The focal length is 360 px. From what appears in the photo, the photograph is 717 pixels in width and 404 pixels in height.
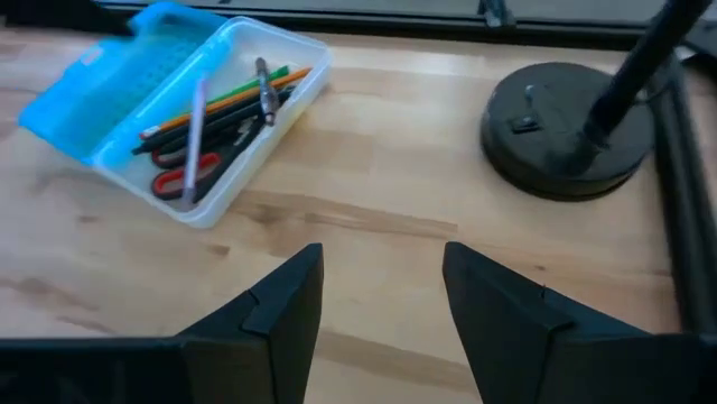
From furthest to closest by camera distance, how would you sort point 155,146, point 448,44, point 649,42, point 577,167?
1. point 448,44
2. point 155,146
3. point 577,167
4. point 649,42

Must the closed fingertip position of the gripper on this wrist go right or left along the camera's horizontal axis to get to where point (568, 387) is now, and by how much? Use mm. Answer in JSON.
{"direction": "right", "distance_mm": 22}

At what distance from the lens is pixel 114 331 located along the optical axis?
28.2 centimetres

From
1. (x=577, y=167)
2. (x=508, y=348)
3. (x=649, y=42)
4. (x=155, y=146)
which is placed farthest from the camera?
(x=155, y=146)

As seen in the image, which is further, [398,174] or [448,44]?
[448,44]

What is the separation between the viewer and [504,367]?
0.243 feet

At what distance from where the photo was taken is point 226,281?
0.954ft

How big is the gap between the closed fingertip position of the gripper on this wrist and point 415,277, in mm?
170

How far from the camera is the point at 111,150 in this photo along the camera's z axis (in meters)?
0.33

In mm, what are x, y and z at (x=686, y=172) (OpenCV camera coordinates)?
(246, -22, 271)

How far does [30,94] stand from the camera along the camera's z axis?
0.45 m

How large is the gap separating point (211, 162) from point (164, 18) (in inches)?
9.85

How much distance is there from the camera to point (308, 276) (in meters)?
0.08

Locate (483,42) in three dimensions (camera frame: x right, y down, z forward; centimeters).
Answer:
(13.3, -16.9, 38.5)

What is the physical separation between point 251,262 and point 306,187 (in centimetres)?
7.9

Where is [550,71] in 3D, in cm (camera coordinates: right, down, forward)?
(16.8, -11.4, 31.6)

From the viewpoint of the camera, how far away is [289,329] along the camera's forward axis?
68mm

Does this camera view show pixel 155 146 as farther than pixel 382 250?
Yes

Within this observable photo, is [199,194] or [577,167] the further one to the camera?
[199,194]

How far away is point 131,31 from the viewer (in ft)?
0.95

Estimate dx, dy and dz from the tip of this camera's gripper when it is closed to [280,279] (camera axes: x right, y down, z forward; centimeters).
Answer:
(-2.7, -0.2, -3.0)

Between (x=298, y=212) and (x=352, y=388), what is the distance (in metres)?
0.14

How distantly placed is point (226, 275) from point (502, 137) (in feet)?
0.81

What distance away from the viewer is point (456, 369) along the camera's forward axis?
0.24m

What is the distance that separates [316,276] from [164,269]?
26.3cm

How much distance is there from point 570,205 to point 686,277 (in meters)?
0.08

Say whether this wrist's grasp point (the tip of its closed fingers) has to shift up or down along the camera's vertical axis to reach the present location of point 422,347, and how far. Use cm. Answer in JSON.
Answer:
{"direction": "down", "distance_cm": 8.0}
